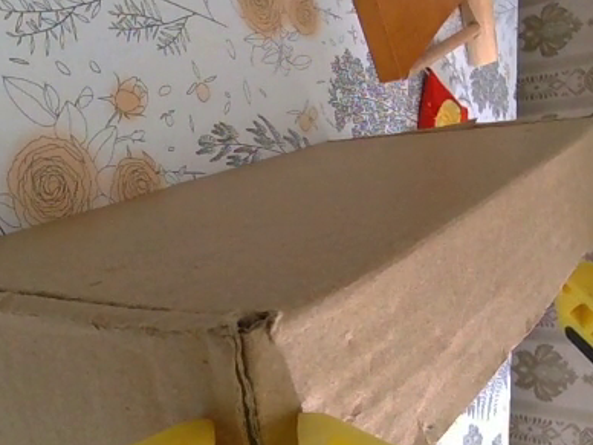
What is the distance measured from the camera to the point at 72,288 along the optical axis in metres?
0.121

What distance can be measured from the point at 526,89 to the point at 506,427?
1.361 ft

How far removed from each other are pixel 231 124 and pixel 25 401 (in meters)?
0.215

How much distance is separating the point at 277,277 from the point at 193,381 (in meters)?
0.027

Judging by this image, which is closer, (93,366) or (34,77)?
(93,366)

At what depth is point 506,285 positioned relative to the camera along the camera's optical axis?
0.172 metres

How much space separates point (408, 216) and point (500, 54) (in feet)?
1.979

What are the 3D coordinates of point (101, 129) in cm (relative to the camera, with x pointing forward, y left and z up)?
(24.8, 8.3, 4.0)

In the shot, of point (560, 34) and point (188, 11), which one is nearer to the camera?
point (188, 11)

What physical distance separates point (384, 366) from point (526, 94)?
744 mm

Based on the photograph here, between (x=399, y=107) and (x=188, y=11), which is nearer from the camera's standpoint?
(x=188, y=11)

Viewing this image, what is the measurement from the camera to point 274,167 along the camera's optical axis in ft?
0.949

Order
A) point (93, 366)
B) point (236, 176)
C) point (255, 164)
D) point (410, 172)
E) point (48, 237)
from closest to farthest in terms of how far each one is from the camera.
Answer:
point (93, 366), point (48, 237), point (410, 172), point (236, 176), point (255, 164)

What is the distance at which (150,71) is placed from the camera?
271 mm

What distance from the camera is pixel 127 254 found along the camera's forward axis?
14.6cm

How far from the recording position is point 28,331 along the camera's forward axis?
0.369 feet

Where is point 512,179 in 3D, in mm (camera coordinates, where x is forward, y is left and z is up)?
(173, -61, 12)

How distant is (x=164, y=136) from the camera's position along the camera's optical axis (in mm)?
277

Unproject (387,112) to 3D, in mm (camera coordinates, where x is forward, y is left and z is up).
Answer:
(460, -68, 83)

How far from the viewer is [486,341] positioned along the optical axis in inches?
6.46

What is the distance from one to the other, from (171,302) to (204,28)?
229 mm

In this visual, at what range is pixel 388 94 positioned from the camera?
462mm

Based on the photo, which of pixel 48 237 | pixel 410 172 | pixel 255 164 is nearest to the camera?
pixel 48 237
